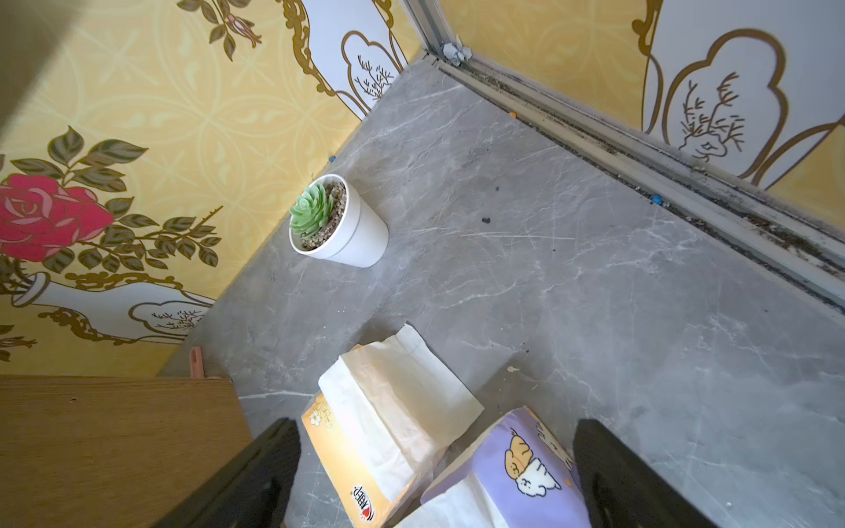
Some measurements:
Query: Would the white tissue sheet at x=403, y=405 make it through a 30cm-wide passage?
Result: Yes
Query: how far away is the white tissue sheet at x=403, y=405 from the camera in this shot
Use cm.
Result: 27cm
